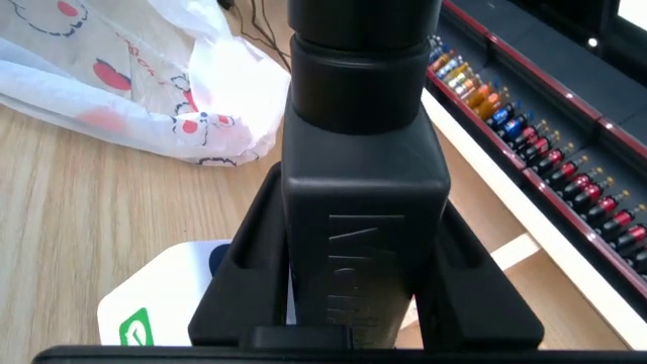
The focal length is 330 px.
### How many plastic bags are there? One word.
One

### farther from camera: the spot at pixel [461, 41] or the spot at [360, 202]?
the spot at pixel [461, 41]

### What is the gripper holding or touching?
Nothing that can be clearly seen

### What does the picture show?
A black gripper over a light wood-grain surface, with a white plastic bag with red fruit prints at the left and rows of colourful bottles on a dark shelf at the right.

### is the white plastic shopping bag at [152, 91] further away than 0.5 m from cam
nope

